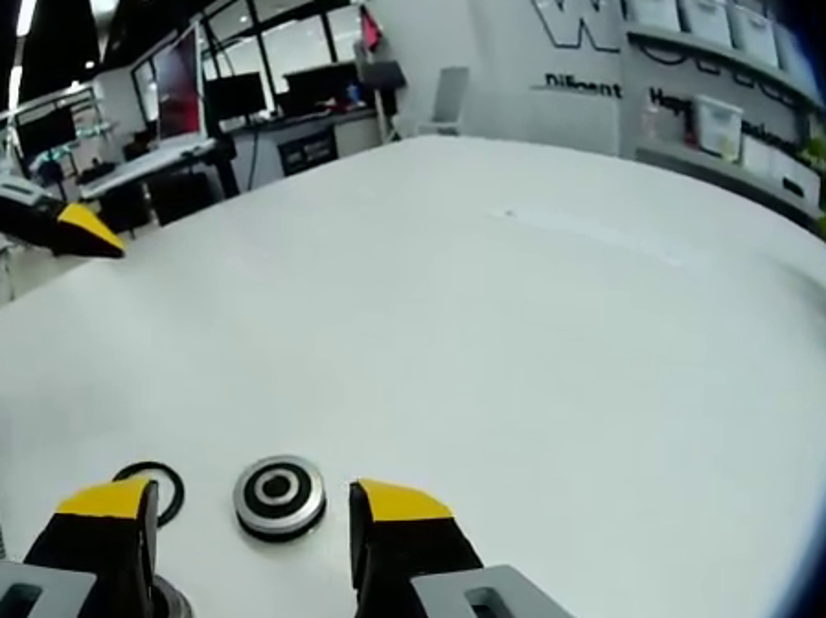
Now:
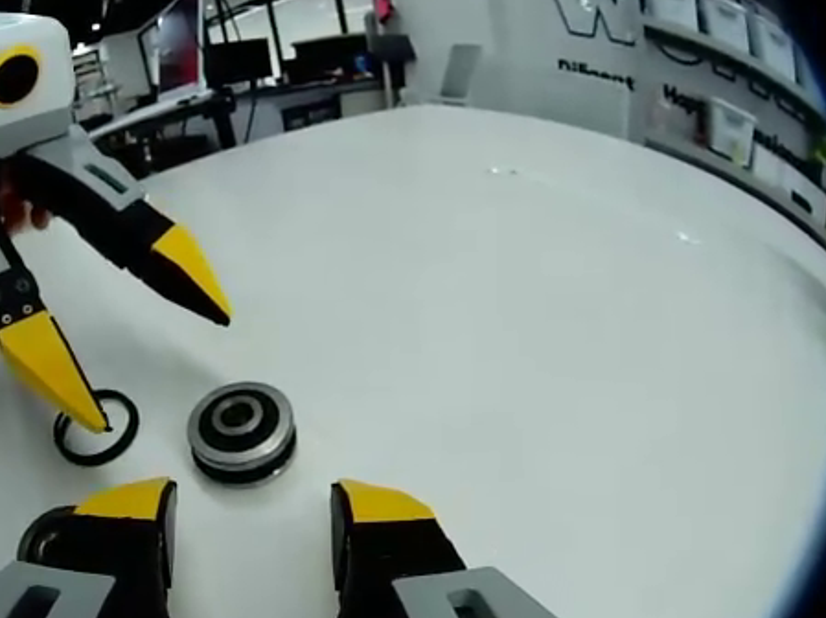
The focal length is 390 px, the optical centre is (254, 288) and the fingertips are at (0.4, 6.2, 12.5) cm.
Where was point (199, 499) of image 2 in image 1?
[244, 554]
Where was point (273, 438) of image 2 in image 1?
[308, 505]
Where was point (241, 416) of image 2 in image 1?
[281, 488]
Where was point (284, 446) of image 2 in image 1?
[317, 510]
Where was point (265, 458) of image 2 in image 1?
[301, 522]
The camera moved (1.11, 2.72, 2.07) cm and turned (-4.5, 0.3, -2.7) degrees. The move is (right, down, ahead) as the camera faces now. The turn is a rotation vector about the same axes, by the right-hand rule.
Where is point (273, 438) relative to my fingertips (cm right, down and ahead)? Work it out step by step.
In image 1: (308, 505)
Lens distortion: too large to triangulate
Depth by eye ≈ 13.2 cm
Right of the camera ≈ 0.7 cm
Down from the camera ≈ 5.4 cm
From the fingertips = (right, down, depth) − fingertips = (0.7, 5.4, 13.2) − (0.4, 6.2, 12.5) = (0.3, -0.8, 0.7) cm
Between the fingers? maybe
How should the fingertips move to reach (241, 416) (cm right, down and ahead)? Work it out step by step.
In image 1: (281, 488)
Lens distortion: too large to triangulate
Depth by eye ≈ 14.3 cm
Right of the camera ≈ -0.5 cm
Down from the camera ≈ 4.9 cm
From the fingertips = (right, down, depth) − fingertips = (-0.5, 4.9, 14.3) − (0.4, 6.2, 12.5) = (-0.9, -1.3, 1.8) cm
Between the fingers? no
